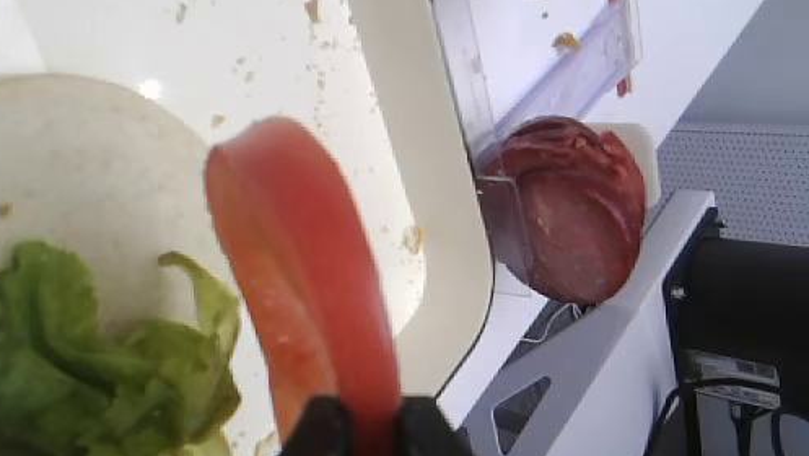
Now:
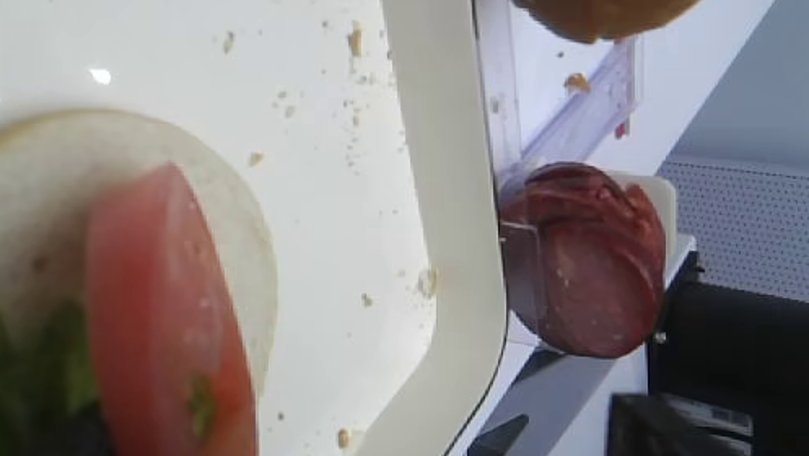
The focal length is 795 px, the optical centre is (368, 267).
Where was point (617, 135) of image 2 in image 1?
[620, 93]
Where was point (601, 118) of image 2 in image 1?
[597, 76]
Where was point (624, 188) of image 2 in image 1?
[600, 135]
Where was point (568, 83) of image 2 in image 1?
[557, 43]
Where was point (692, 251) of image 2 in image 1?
[711, 207]
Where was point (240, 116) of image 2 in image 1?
[198, 81]
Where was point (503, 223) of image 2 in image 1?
[481, 177]
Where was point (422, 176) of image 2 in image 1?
[396, 135]
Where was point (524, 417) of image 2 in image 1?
[546, 379]
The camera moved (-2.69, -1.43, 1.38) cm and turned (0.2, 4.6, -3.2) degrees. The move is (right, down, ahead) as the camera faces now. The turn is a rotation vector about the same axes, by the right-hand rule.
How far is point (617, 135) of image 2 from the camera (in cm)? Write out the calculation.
Same point in image 1: (620, 93)
Lens distortion: small
Without the rotation = (620, 93) rotated by (-0.2, -4.6, 3.2) degrees = (560, 112)
Parallax in x = 560 - 617 = -57 px
Pixels from centre = 560 - 368 = 192 px
Depth = (focal length × move right - pixels from centre × move ahead) / parallax = (795 × (-2.69) - 192 × 1.38) / (-57) = (-2138.55 - 264.96) / (-57) = -2403.51 / (-57) = 42.2 cm
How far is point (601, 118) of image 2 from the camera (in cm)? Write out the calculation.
Same point in image 1: (597, 76)
Lens distortion: small
Without the rotation = (597, 76) rotated by (-0.2, -4.6, 3.2) degrees = (539, 94)
Parallax in x = 539 - 601 = -62 px
Pixels from centre = 539 - 368 = 171 px
Depth = (focal length × move right - pixels from centre × move ahead) / parallax = (795 × (-2.69) - 171 × 1.38) / (-62) = (-2138.55 - 235.98) / (-62) = -2374.53 / (-62) = 38.3 cm
